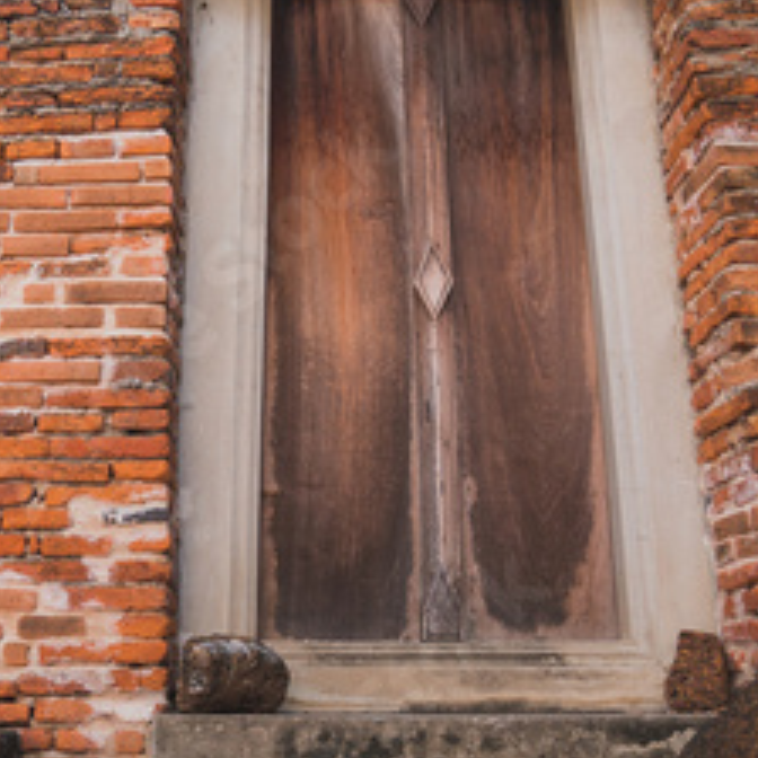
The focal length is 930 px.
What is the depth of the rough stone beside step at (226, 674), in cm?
288.9
